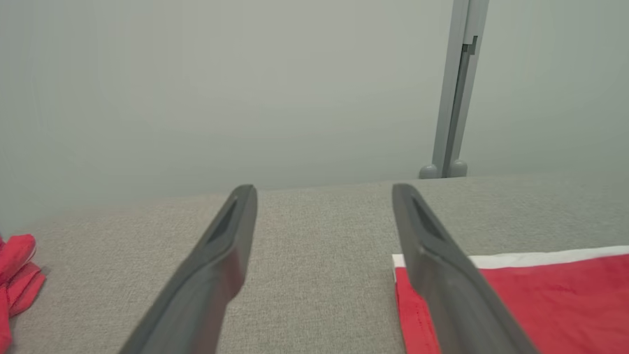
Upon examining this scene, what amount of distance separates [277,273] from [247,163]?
0.45m

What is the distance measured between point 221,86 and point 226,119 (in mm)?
64

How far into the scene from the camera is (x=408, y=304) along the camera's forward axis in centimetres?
24.0

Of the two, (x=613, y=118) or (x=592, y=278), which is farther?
(x=613, y=118)

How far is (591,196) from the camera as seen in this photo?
37.5 centimetres

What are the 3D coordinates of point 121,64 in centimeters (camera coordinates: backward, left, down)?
(-60.0, 33.3, -19.6)

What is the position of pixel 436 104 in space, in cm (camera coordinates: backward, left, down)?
(-67.7, -24.7, -14.7)

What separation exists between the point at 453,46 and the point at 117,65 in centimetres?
60.5

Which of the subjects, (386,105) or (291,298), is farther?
(386,105)

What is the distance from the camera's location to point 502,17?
60.9 centimetres

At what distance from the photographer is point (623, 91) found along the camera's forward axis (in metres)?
0.69

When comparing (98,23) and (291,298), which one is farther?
(98,23)

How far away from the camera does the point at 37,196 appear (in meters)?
0.71

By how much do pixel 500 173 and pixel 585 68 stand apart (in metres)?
0.27

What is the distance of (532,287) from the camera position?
0.768ft

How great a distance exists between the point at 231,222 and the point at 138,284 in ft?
0.83

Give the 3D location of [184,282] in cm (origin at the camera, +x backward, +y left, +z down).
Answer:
(-7.1, 2.6, 2.1)

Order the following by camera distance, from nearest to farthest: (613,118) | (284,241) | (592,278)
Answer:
1. (592,278)
2. (284,241)
3. (613,118)

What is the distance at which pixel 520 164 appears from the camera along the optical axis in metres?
0.76

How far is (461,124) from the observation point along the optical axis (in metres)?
0.71

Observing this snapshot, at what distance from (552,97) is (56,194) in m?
1.05

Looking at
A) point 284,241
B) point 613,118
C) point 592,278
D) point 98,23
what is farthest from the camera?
point 613,118

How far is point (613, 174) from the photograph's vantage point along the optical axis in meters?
0.43
